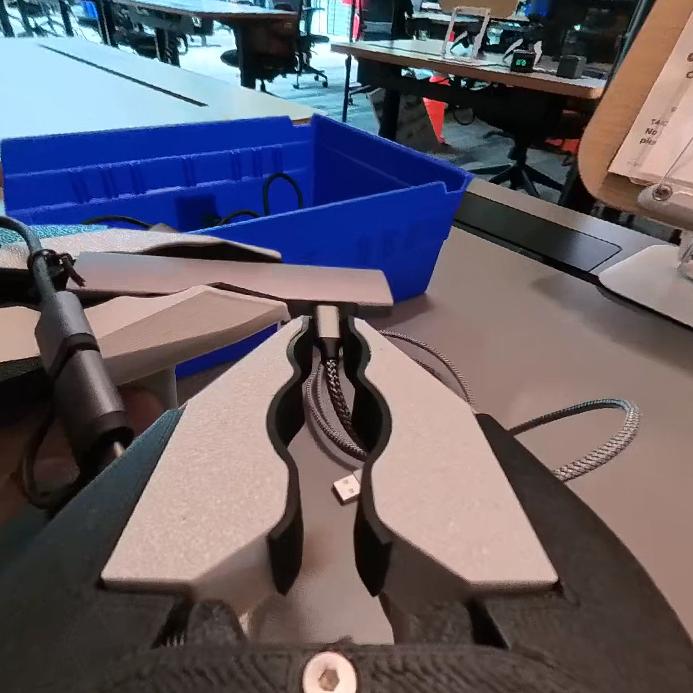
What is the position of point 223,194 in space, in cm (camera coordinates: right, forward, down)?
(-12.2, 44.5, -14.8)

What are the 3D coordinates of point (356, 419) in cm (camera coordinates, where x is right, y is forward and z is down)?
(0.2, 11.1, 1.8)

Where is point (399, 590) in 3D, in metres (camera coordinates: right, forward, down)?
(0.008, 0.071, 0.038)

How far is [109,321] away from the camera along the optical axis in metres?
0.129

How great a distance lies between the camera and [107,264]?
0.476 feet

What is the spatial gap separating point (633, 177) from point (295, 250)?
26.0 cm

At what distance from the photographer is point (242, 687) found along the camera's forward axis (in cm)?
4.7

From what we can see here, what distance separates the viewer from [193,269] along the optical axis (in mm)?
152

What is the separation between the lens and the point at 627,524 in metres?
0.240

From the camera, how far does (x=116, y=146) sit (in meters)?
0.378

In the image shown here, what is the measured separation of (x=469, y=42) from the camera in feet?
7.113

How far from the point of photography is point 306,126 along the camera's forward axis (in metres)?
0.470

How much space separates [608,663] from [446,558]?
0.022 metres

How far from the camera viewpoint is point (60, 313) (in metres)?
0.111
